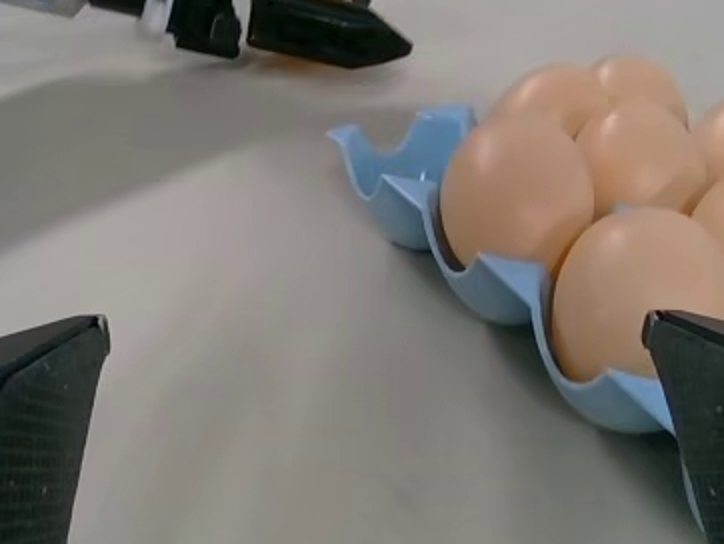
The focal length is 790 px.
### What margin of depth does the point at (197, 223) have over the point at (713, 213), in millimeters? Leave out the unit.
48

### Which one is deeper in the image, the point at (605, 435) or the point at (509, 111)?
point at (509, 111)

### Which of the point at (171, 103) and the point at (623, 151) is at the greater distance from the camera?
point at (171, 103)

